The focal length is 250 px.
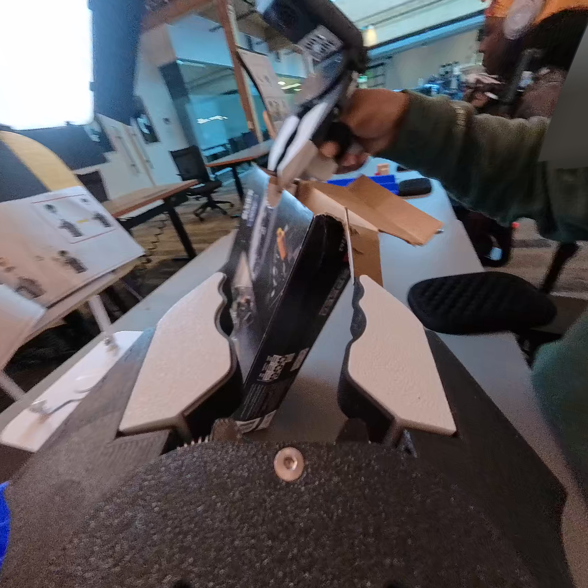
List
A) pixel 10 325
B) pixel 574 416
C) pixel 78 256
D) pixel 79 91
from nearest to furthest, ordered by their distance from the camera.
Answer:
1. pixel 574 416
2. pixel 10 325
3. pixel 78 256
4. pixel 79 91

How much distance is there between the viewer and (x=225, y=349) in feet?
0.26

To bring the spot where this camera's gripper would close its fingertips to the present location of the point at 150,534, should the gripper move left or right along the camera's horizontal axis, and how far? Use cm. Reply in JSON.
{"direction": "left", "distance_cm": 2.2}

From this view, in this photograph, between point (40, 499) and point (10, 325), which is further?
point (10, 325)

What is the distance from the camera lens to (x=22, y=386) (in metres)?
1.52

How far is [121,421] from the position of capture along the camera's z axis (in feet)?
0.20

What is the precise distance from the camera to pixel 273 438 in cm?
29.1

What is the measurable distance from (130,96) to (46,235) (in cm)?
38.6

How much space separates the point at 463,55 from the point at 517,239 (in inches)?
206.27

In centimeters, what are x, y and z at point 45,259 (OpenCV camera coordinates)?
(-31.9, -4.4, 31.7)

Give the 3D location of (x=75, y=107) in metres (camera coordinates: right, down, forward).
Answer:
(-0.426, -0.364, 0.481)

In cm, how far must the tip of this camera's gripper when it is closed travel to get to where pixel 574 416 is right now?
27.7

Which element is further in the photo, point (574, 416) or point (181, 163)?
point (181, 163)

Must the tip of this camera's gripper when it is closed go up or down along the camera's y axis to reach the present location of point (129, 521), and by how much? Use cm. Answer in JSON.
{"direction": "down", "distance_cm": 4.8}

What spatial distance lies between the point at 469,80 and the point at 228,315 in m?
1.40

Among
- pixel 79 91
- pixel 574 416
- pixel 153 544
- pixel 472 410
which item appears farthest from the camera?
pixel 79 91

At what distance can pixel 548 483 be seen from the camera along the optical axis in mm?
211

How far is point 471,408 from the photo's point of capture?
6.4cm

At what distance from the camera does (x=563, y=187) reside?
0.28m

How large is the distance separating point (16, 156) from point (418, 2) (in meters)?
7.25

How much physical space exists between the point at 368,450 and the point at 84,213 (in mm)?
496

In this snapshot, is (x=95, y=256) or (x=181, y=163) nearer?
(x=95, y=256)

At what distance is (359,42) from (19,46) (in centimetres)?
49.2

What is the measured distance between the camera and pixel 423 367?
7.5 cm

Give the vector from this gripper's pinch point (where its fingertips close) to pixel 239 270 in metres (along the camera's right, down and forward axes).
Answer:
(-0.057, -0.015, 0.116)

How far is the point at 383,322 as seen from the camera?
0.09 metres

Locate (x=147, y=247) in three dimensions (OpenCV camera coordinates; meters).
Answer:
(-1.969, -0.621, 3.322)
